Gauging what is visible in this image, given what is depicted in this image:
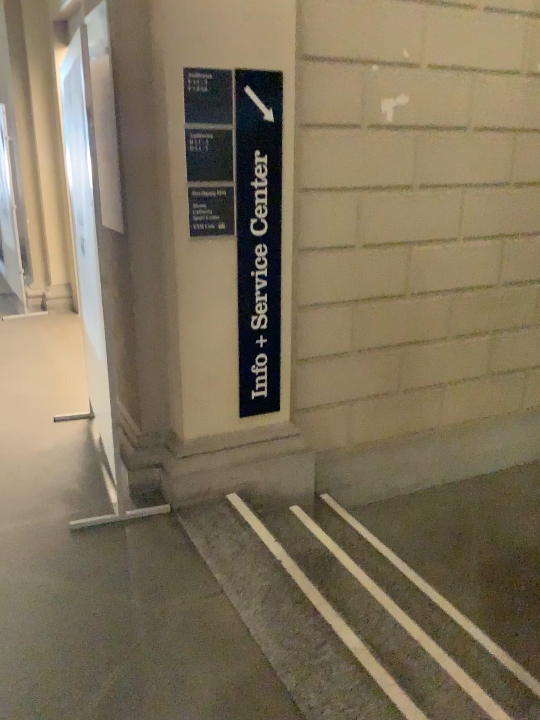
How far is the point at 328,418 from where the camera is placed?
3.41 meters

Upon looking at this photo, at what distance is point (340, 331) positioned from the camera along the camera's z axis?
3.28 m

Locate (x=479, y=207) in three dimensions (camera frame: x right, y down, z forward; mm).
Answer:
(1127, -821, 3454)

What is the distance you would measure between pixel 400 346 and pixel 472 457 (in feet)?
3.25

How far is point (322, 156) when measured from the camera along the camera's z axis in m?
2.96

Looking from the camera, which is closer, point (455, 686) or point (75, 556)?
point (455, 686)

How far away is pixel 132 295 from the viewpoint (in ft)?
9.27

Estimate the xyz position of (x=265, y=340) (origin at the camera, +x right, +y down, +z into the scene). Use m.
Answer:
(-0.02, -0.09, 2.93)

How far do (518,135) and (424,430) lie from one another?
1.70 m

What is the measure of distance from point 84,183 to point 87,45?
0.46 meters

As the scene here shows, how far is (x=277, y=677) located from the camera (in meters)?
1.93

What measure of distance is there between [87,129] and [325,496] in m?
2.16

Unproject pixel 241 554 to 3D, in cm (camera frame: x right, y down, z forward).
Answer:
(-11, 76, 254)

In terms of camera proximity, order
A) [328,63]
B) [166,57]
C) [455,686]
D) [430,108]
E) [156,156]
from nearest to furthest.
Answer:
[455,686]
[166,57]
[156,156]
[328,63]
[430,108]

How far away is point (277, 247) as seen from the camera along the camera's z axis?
2825 millimetres

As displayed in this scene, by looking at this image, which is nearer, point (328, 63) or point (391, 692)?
point (391, 692)

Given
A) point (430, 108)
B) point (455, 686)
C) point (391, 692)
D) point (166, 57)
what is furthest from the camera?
point (430, 108)

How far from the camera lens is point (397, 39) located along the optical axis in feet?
9.72

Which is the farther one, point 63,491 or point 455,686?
point 63,491

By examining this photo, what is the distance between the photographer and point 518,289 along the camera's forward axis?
3738 millimetres

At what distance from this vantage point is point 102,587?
7.66 ft

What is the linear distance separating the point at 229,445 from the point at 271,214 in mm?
1062

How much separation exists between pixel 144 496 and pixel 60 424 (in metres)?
1.06
